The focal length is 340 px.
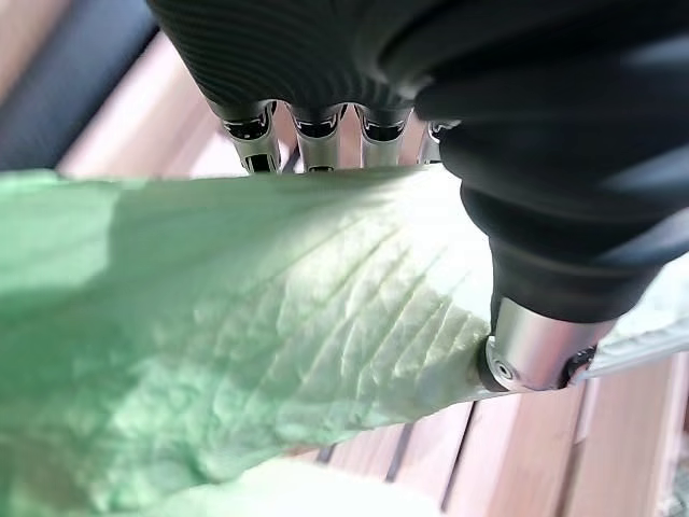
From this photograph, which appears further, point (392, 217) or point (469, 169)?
point (392, 217)

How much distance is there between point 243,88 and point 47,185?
0.268 feet

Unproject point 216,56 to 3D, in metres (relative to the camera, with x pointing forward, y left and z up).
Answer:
(0.072, 0.029, 0.047)

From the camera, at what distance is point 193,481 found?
10.6cm

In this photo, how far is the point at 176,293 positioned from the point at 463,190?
0.095 m

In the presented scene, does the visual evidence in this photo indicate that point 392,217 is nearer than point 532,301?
No

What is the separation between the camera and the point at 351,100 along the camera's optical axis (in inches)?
3.33

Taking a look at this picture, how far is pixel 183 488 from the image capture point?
105mm

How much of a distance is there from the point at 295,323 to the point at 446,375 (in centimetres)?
5.3

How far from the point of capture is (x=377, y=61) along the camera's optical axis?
0.193 feet

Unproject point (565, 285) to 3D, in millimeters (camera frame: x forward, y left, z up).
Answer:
(63, -39, -1)

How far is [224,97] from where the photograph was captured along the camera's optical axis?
0.093m

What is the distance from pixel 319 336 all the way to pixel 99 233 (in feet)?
0.263

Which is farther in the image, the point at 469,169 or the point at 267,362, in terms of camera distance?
the point at 267,362

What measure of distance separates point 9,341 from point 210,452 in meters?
0.071

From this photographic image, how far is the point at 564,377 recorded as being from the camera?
0.087m

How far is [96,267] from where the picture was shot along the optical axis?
111 millimetres

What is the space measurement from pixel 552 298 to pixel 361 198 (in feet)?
0.252

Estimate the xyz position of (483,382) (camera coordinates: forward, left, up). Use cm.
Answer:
(11.4, -4.4, -3.5)

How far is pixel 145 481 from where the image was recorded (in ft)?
0.337

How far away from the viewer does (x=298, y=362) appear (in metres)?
0.109
